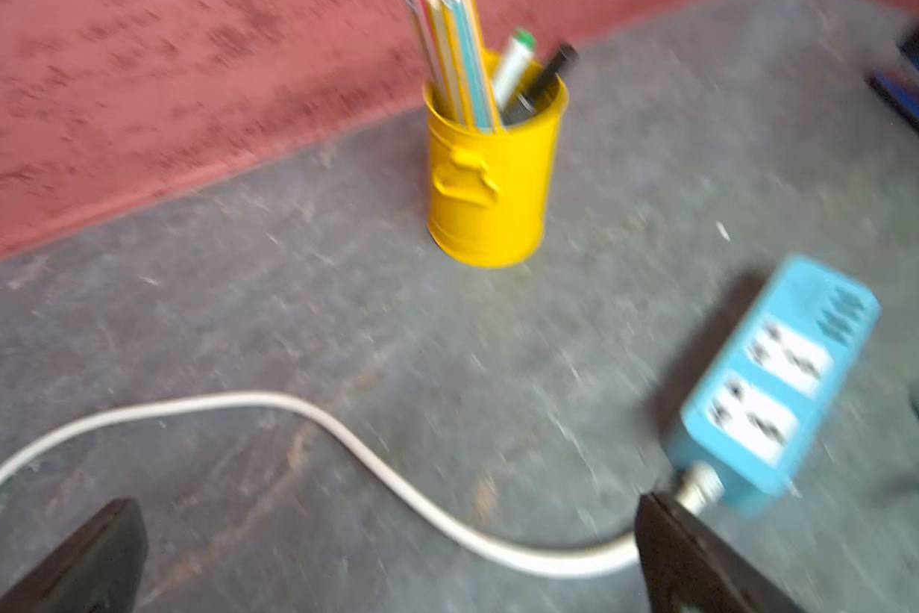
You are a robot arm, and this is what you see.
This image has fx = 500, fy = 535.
<question>Measured only along the gripper's pointing direction, how far away from the fingertips is the power strip at (754, 411)? Roughly is fine. Spell it out.</question>
<answer>Fourteen centimetres</answer>
<question>Tell me which way, left or right, the TCP should go for the power strip at (754, 411).</question>
<answer>Right</answer>
